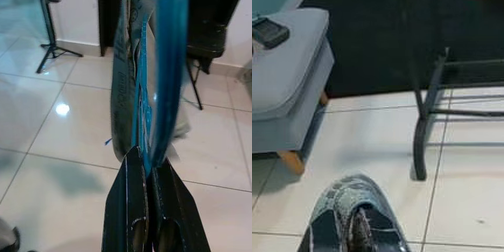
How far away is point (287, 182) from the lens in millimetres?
1380

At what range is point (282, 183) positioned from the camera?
1.379 metres

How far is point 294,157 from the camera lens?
1.346 m

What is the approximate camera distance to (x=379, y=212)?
0.097 meters

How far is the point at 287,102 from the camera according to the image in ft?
3.872

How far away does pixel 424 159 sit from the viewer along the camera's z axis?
1230mm

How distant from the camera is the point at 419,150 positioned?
3.977ft

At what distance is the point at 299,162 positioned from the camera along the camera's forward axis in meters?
1.374
